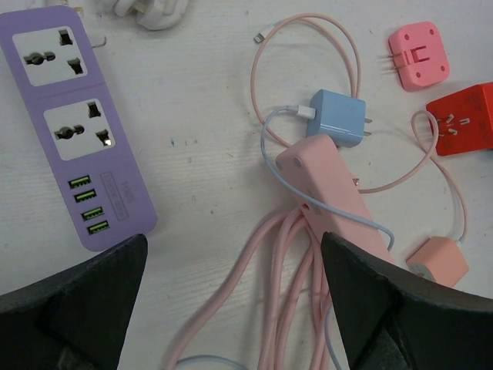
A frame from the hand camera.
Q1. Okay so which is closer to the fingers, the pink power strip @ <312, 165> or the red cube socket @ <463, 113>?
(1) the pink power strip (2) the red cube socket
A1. (1) the pink power strip

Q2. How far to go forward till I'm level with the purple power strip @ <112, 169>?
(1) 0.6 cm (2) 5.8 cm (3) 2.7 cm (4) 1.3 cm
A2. (2) 5.8 cm

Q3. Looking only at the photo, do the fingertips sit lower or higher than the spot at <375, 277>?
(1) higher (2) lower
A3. (1) higher

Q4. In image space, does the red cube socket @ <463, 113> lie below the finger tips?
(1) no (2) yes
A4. (1) no

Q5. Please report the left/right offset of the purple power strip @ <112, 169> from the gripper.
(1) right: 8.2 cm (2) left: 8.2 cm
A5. (2) left: 8.2 cm

